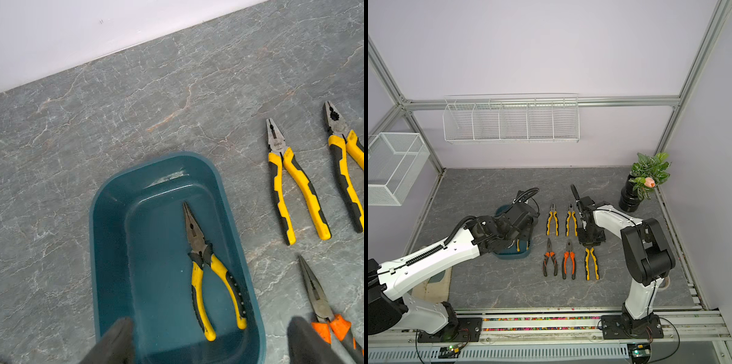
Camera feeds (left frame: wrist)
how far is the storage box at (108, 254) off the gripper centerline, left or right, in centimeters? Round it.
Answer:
Left by 12 centimeters.
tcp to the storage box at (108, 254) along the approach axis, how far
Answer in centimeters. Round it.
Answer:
~16 centimeters.
